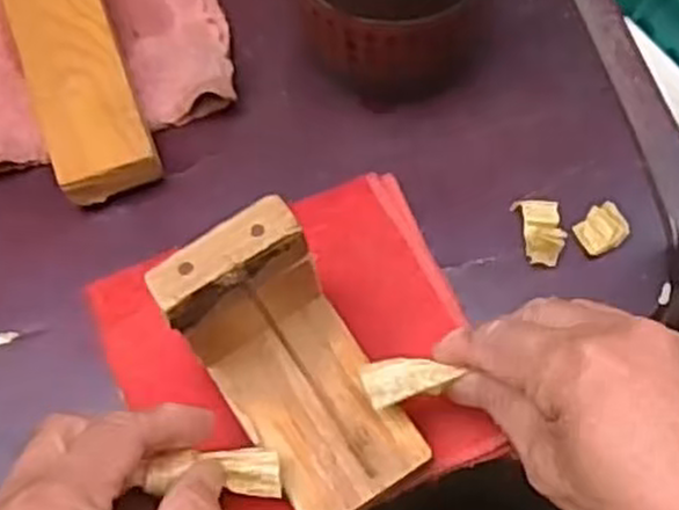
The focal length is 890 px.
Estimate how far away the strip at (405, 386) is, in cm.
35.2
